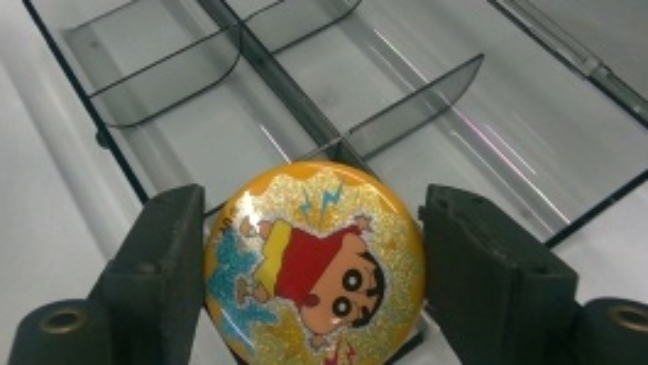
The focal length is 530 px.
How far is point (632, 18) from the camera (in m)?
0.200
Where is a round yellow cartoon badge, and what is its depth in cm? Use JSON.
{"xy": [314, 253], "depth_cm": 8.7}
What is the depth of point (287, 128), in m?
0.188
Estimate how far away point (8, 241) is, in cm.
17.6
